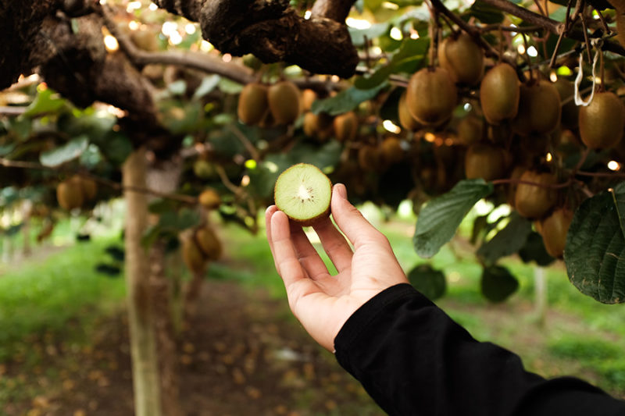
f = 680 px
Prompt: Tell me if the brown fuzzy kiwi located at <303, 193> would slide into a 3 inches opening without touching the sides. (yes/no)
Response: Yes

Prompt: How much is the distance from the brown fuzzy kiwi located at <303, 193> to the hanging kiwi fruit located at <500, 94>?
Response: 8.0 inches

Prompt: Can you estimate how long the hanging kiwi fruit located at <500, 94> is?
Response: 2.2 inches

